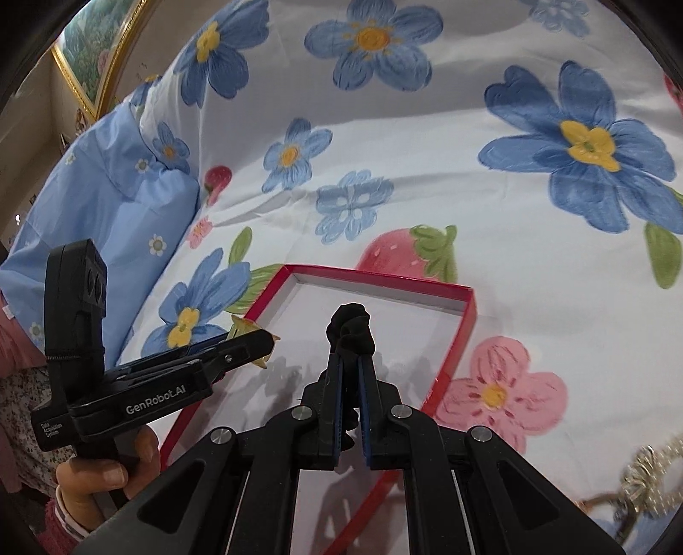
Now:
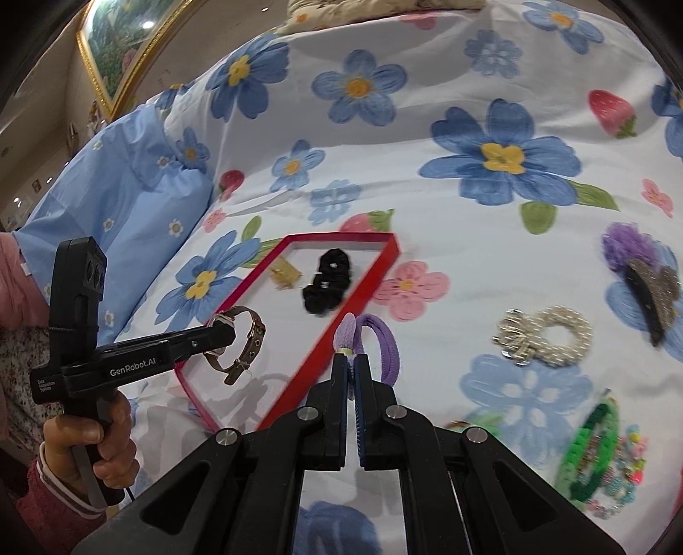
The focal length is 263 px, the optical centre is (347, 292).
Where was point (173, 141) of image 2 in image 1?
[150, 139]
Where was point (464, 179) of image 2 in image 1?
[553, 176]
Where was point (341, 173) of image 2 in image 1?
[358, 162]
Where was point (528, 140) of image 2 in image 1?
[613, 121]
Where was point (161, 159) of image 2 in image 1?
[139, 162]
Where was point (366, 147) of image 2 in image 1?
[392, 121]
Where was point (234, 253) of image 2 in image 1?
[218, 285]
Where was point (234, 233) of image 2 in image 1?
[220, 252]
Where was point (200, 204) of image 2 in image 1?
[185, 211]
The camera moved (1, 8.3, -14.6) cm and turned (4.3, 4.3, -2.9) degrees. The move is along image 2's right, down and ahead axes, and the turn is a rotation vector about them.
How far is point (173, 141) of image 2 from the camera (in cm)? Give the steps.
In image 1: (150, 139)
Lens distortion: too large to triangulate
Depth by eye ≈ 61.5 cm
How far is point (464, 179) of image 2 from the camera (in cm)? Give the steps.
In image 1: (553, 176)
Lens distortion: too large to triangulate
Depth by eye ≈ 34.3 cm
